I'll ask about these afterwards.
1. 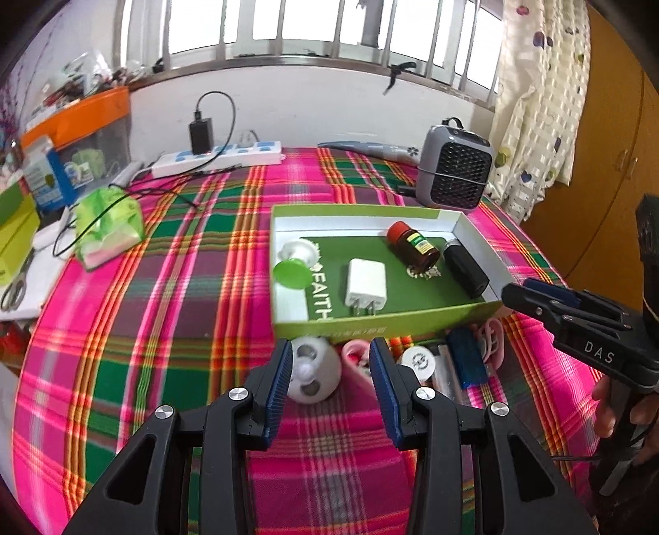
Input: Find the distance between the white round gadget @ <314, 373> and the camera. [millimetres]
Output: ~151 mm.
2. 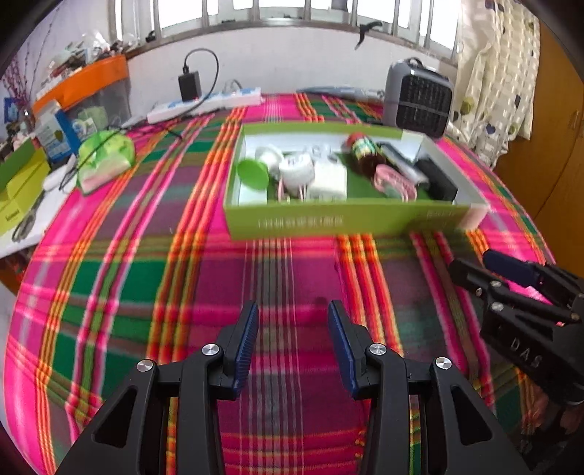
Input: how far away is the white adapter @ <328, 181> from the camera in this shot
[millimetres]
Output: ~177 mm.
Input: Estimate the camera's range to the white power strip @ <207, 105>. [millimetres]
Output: ~362 mm.
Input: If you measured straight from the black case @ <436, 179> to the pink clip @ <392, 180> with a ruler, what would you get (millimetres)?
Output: ~51 mm.
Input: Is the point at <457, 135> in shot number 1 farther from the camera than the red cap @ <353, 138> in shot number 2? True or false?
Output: True.
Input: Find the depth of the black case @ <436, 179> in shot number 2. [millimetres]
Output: ~182 mm.
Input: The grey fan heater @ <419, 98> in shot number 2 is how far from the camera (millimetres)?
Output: ~236 mm.
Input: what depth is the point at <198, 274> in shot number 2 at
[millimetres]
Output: ~145 mm.
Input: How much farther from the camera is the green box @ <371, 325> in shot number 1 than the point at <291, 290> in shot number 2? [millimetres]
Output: 33 mm.
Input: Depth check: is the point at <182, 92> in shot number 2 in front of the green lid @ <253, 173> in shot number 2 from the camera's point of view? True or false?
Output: False.
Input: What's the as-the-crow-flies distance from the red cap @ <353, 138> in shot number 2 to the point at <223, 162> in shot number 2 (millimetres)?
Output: ~150 mm.
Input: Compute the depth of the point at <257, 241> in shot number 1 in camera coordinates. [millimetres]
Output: ~261 mm.
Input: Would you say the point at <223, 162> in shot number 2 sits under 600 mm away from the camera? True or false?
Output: True.
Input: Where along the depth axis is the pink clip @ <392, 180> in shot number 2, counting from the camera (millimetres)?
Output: ~186 mm.
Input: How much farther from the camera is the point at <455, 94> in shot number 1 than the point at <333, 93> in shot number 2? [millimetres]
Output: 121 mm.
